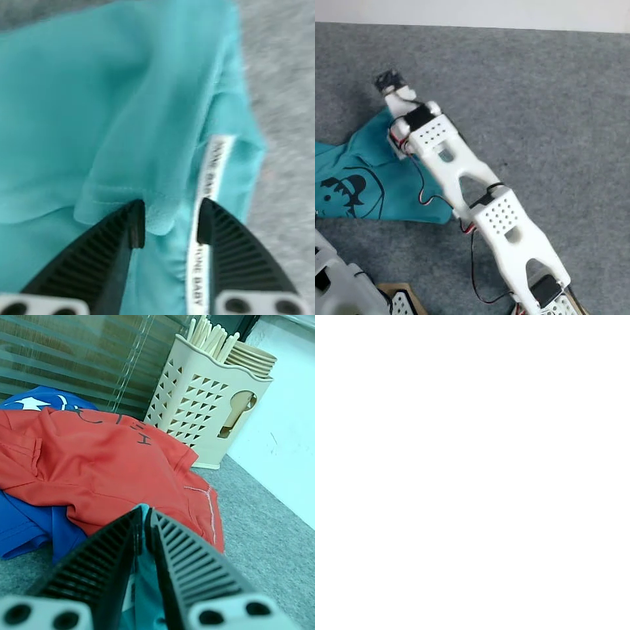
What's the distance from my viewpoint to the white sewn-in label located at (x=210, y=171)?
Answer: around 5.0 inches
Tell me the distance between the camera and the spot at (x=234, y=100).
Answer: around 4.9 inches
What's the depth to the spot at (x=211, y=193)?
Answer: around 5.0 inches
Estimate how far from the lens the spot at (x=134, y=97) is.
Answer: around 5.0 inches
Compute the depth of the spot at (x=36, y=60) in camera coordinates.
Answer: around 5.0 inches
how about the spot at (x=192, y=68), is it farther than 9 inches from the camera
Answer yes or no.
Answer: no
